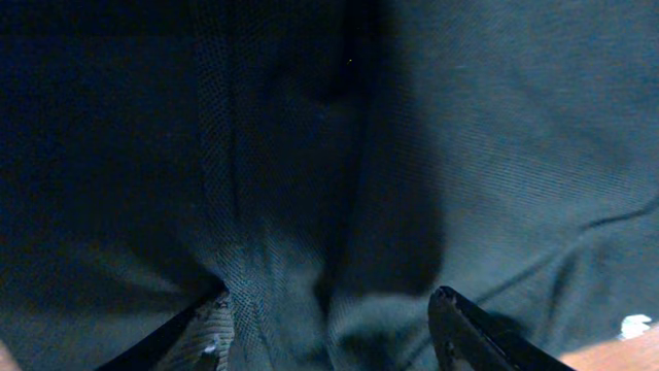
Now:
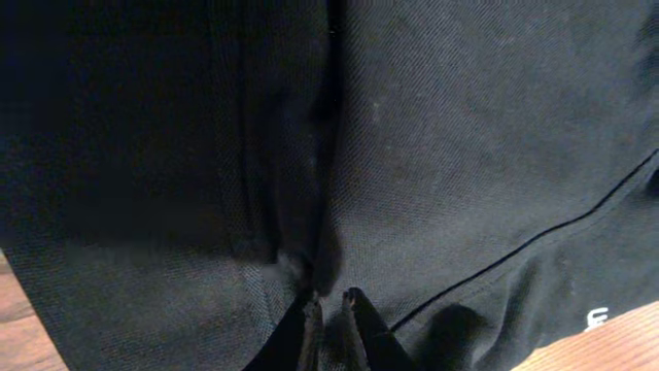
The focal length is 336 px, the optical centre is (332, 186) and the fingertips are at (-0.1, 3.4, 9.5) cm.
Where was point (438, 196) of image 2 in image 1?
[476, 185]
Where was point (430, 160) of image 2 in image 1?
[470, 143]
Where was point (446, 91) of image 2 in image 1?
[491, 63]
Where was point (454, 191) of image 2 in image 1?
[495, 180]
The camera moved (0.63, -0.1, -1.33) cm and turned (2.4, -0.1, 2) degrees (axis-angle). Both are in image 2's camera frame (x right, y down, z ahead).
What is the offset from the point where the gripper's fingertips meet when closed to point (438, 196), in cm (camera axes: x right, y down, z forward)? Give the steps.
Match in image 1: (476, 185)
Lens distortion: small
With the camera's turn undone = (476, 185) rotated by (-2.4, 0.1, -2) degrees = (477, 194)
Parallax in x = 477 - 438 = 39 px
Pixels from centre = 477 - 332 = 145 px
Depth = (focal length * move right - pixels from centre * move ahead) / parallax = (336 * 0.63 - 145 * (-1.33)) / 39 = (211.68 - (-192.85)) / 39 = 404.53 / 39 = 10.4 cm
Right of the camera = (x - centre x) * depth / focal length = (438 - 332) * 10.4 / 336 = 3.3 cm
Down from the camera = (y - centre y) * depth / focal length = (196 - 186) * 10.4 / 336 = 0.3 cm
Offset = (right, down, depth) - fingertips = (3.3, 0.3, 10.4) - (-0.1, 3.4, 9.5) = (3.4, -3.1, 0.9) cm
Would closing now pinch that exact spot? no
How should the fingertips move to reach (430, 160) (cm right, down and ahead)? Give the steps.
Match in image 1: (470, 143)
Lens distortion: small
With the camera's turn undone = (470, 143) rotated by (-2.4, 0.1, -2) degrees = (469, 152)
Parallax in x = 469 - 430 = 39 px
Pixels from centre = 469 - 332 = 137 px
Depth = (focal length * move right - pixels from centre * move ahead) / parallax = (336 * 0.63 - 137 * (-1.33)) / 39 = (211.68 - (-182.21)) / 39 = 393.89 / 39 = 10.1 cm
Right of the camera = (x - centre x) * depth / focal length = (430 - 332) * 10.1 / 336 = 2.9 cm
Down from the camera = (y - centre y) * depth / focal length = (160 - 186) * 10.1 / 336 = -0.8 cm
Offset = (right, down, depth) - fingertips = (2.9, -0.8, 10.1) - (-0.1, 3.4, 9.5) = (3.0, -4.2, 0.6) cm
Would closing now pinch that exact spot? no
